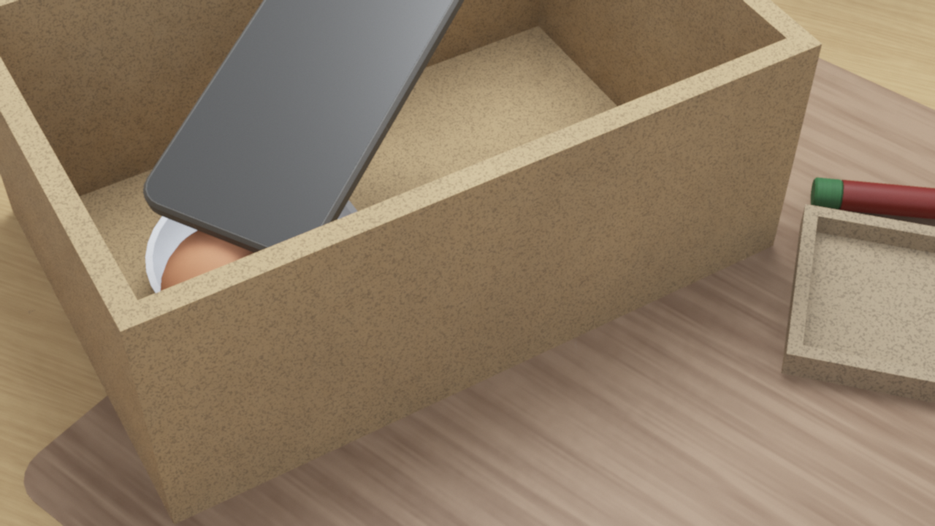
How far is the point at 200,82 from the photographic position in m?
0.670

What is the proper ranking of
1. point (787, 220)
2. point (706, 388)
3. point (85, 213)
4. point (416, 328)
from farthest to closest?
point (787, 220)
point (706, 388)
point (416, 328)
point (85, 213)

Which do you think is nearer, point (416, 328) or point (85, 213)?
point (85, 213)

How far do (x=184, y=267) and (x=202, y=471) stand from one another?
0.079 m

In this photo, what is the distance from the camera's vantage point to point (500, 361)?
60.5 cm

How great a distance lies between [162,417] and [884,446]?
0.293m

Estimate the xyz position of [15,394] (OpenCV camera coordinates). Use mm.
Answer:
(-192, 56, 603)

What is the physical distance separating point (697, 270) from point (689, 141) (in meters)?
0.090

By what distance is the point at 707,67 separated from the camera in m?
0.635

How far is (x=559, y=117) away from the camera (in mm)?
717

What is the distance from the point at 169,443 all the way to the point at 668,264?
23.3 cm

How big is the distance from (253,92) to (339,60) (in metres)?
0.037

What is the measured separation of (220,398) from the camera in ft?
1.712

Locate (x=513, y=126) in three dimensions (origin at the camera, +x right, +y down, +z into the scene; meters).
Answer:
(0.023, -0.069, 0.712)

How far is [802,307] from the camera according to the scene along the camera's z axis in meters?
0.619

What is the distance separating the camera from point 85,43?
2.039ft

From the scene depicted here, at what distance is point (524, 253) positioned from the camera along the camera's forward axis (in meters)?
0.561

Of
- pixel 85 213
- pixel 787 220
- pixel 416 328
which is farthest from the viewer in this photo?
pixel 787 220

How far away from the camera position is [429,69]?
74.1 cm

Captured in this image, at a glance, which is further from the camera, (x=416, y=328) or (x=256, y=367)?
(x=416, y=328)

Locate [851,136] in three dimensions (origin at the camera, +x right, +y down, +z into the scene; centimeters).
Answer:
(19.3, -6.4, 71.3)

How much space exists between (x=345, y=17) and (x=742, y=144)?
17.4 centimetres
